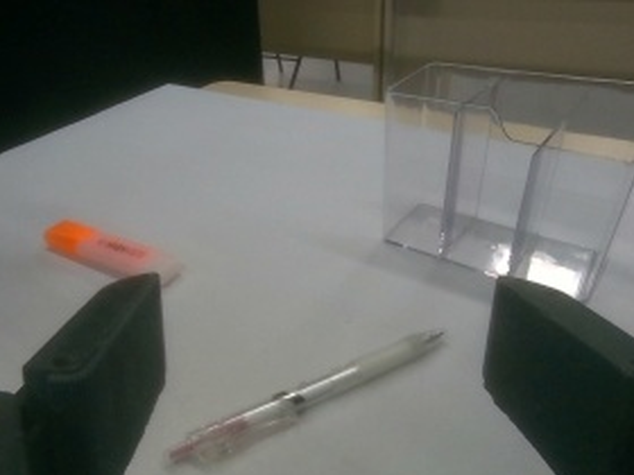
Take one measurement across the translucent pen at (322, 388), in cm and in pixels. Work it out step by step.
True span ≈ 14.8 cm
Edge pixels: (171, 462), (442, 331)
Span in the image = √((442 − 171)² + (462 − 331)²) = 301 px
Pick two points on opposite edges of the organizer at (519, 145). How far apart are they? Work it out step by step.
True span ≈ 12.1 cm
Edge pixels: (387, 168), (628, 193)
Span in the image = √((628 − 387)² + (193 − 168)²) = 242 px
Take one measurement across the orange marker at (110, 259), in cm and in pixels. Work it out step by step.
True span ≈ 2.6 cm
Edge pixels: (106, 272), (118, 238)
Span in the image = √((118 − 106)² + (272 − 238)²) = 36 px
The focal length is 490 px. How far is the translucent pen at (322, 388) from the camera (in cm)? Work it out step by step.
Distance from the camera = focal length × true span / span in the image = 490 × 14.8 / 301 = 24.1 cm
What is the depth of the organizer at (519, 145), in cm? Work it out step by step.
Distance from the camera = focal length × true span / span in the image = 490 × 12.1 / 242 = 24.5 cm
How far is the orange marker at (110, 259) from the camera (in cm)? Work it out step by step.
Distance from the camera = focal length × true span / span in the image = 490 × 2.6 / 36 = 35.4 cm
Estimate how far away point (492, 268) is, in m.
0.293
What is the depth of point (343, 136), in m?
0.480
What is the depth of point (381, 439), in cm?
21.5
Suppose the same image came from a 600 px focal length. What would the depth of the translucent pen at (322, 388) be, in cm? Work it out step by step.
Distance from the camera = focal length × true span / span in the image = 600 × 14.8 / 301 = 29.5 cm
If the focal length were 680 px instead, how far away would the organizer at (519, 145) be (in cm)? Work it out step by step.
Distance from the camera = focal length × true span / span in the image = 680 × 12.1 / 242 = 34.0 cm
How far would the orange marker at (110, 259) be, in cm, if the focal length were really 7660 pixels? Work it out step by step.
Distance from the camera = focal length × true span / span in the image = 7660 × 2.6 / 36 = 553.2 cm
